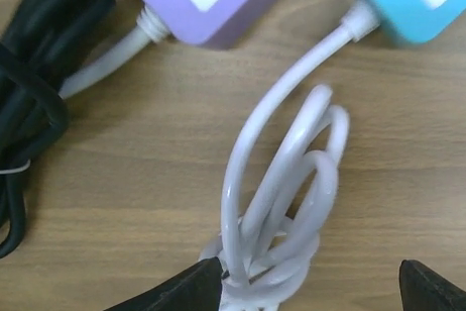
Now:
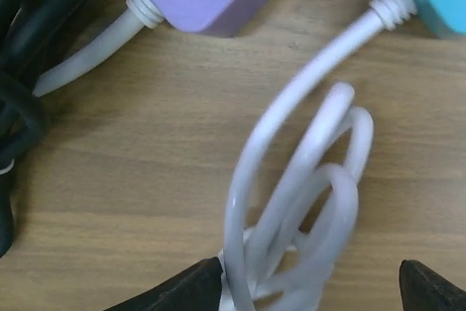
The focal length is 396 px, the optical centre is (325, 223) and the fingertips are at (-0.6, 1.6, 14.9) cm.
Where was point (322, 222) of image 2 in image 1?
[306, 205]
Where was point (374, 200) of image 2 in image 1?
[350, 189]
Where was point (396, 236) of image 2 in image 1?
[371, 221]
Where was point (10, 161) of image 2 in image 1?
[26, 160]
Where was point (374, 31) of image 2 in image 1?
[343, 41]
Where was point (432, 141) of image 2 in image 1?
[398, 136]
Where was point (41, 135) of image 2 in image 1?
[59, 135]
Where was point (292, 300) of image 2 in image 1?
[281, 277]
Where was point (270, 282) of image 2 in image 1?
[265, 257]
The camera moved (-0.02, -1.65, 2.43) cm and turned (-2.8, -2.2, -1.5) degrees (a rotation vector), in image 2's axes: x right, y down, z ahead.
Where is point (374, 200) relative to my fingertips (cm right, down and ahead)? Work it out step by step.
Match in image 1: (350, 189)
Lens distortion: small
Corrected for the turn = (350, 189) rotated by (2.8, 2.2, 1.5) degrees = (367, 170)
Shift in y = 170 - 200 = -30 px
Pixels from centre = 170 - 223 = -53 px
Depth = (focal length × move down - pixels from centre × move ahead) / shift = (396 × (-1.65) - (-53) × 2.43) / (-30) = (-653.4 - (-128.79)) / (-30) = -524.61 / (-30) = 17.5 cm
Right of the camera = (x - centre x) × depth / focal length = (374 - 325) × 17.5 / 396 = 2.2 cm
Down from the camera = (y - centre y) × depth / focal length = (200 - 223) × 17.5 / 396 = -1.0 cm
Offset = (right, down, depth) - fingertips = (2.2, -1.0, 17.5) - (-0.6, 1.6, 14.9) = (2.8, -2.6, 2.6) cm
Between the fingers? no
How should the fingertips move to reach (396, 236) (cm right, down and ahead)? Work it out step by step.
Match in image 1: (371, 221)
Lens distortion: small
Corrected for the turn = (371, 221) rotated by (2.8, 2.2, 1.5) degrees = (387, 203)
Shift in y = 203 - 236 = -33 px
Pixels from centre = 203 - 223 = -20 px
Depth = (focal length × move down - pixels from centre × move ahead) / shift = (396 × (-1.65) - (-20) × 2.43) / (-33) = (-653.4 - (-48.6)) / (-33) = -604.8 / (-33) = 18.3 cm
Right of the camera = (x - centre x) × depth / focal length = (396 - 325) × 18.3 / 396 = 3.3 cm
Down from the camera = (y - centre y) × depth / focal length = (236 - 223) × 18.3 / 396 = 0.6 cm
Offset = (right, down, depth) - fingertips = (3.3, 0.6, 18.3) - (-0.6, 1.6, 14.9) = (3.9, -1.0, 3.4) cm
Between the fingers? no
